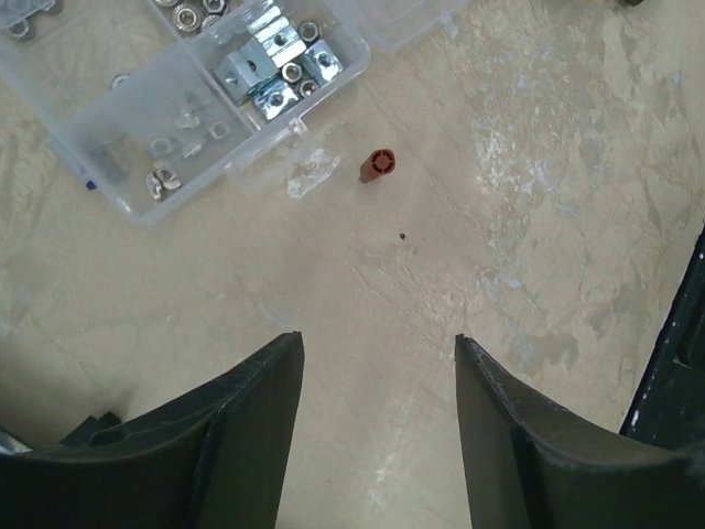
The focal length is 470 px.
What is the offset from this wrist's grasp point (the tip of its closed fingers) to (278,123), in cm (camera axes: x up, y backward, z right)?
(8.8, -6.8, -4.0)

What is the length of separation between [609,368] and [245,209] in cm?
24.3

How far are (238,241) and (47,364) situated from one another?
0.111 meters

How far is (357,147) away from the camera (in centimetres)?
25.9

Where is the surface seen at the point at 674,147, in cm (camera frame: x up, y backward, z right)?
(7.5, -27.9, 20.4)

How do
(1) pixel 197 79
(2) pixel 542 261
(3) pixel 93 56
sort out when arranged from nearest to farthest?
(1) pixel 197 79
(3) pixel 93 56
(2) pixel 542 261

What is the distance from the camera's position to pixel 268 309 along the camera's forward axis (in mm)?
261

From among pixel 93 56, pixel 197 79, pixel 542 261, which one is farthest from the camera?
pixel 542 261

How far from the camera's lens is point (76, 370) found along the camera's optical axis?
0.831ft

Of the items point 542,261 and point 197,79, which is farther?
point 542,261

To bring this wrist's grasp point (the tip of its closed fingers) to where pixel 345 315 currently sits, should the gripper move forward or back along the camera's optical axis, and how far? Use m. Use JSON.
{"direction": "forward", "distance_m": 0.118}

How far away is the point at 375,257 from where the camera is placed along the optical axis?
0.870ft

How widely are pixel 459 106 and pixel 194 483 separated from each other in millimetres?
242

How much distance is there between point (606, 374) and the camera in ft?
0.944

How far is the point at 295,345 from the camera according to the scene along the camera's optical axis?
0.135 m

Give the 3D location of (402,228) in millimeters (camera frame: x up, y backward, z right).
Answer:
(20, -265, 29)

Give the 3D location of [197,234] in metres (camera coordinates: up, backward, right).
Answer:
(0.016, -0.254, -0.079)

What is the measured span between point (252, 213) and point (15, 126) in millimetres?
115

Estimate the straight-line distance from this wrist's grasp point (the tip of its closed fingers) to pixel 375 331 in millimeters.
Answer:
121

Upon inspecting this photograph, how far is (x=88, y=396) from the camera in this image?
255mm

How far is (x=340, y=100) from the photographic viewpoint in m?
0.256

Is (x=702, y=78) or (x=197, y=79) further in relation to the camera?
(x=702, y=78)

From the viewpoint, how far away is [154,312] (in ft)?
0.837

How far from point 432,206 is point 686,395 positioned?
215 mm

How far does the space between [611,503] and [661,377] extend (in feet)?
1.005

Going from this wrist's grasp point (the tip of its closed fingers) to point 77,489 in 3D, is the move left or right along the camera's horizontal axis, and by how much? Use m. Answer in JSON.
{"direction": "left", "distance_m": 0.034}

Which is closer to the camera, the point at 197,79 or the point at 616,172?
the point at 197,79
